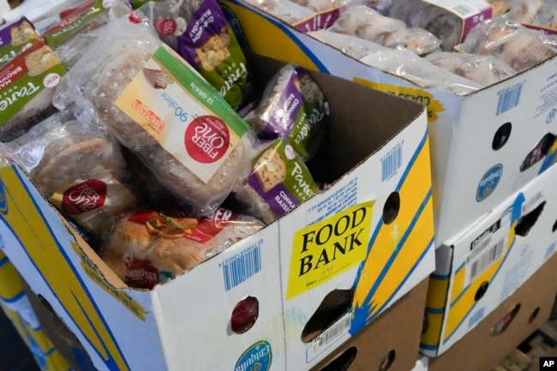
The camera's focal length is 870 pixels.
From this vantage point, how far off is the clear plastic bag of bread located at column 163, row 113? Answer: 1.06 m
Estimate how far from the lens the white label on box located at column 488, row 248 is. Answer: 1.35 m
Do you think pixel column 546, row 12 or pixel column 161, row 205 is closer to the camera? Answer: pixel column 161, row 205
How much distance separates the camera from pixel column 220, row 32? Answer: 1.31 m
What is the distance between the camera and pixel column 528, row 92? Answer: 1.21 m
